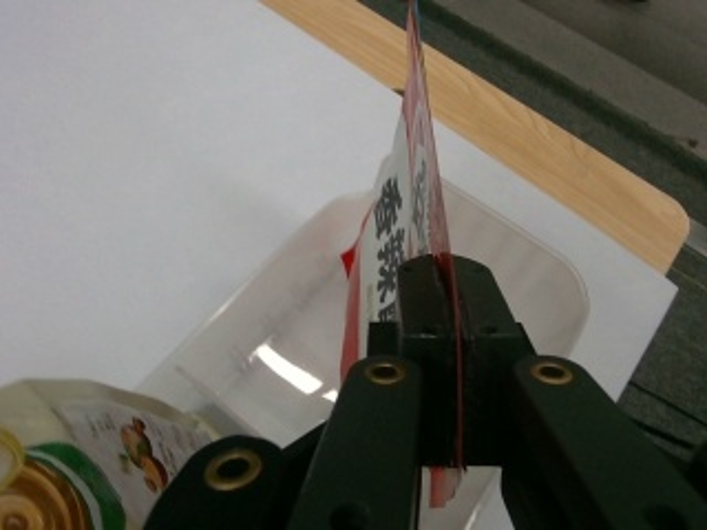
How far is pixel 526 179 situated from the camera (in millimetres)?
377

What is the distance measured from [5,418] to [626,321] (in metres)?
0.32

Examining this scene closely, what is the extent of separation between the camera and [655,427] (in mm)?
916

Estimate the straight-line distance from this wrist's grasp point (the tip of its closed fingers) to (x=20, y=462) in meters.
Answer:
0.12

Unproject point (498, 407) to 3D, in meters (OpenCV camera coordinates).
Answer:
(0.024, 0.023, 0.077)

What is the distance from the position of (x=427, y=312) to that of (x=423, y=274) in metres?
0.02

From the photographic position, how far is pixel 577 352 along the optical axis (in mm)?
292

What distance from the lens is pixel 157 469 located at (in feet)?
0.55

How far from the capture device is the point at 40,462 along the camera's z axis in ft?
0.45

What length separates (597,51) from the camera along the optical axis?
53.15 inches

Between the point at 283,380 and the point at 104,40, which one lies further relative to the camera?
the point at 104,40

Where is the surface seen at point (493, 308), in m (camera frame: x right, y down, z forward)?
(0.026, 0.008, 0.085)

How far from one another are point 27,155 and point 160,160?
0.09 m

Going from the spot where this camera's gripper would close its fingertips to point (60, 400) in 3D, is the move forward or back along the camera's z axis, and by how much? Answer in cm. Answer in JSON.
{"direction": "forward", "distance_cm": 4.6}

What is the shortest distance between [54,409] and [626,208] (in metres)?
0.39

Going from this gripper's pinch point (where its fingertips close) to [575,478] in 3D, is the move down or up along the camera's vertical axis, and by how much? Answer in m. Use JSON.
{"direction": "down", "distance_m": 0.017}

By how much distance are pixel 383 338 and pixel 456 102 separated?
14.52 inches

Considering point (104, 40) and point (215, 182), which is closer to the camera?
point (215, 182)

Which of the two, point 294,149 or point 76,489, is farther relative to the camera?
point 294,149

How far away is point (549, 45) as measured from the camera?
135.7 centimetres

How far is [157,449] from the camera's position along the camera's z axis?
177 millimetres

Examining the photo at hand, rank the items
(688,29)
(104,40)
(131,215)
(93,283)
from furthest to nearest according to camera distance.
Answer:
1. (688,29)
2. (104,40)
3. (131,215)
4. (93,283)

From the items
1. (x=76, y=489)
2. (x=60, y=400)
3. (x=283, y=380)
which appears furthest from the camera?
(x=283, y=380)

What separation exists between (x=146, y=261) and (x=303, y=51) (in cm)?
21.7

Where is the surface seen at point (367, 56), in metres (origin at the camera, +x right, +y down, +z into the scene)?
(0.014, -0.189, 0.433)

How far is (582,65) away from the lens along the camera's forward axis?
1.32 m

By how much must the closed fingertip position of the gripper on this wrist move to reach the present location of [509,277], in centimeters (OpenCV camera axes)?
(6.4, 0.0, 13.8)
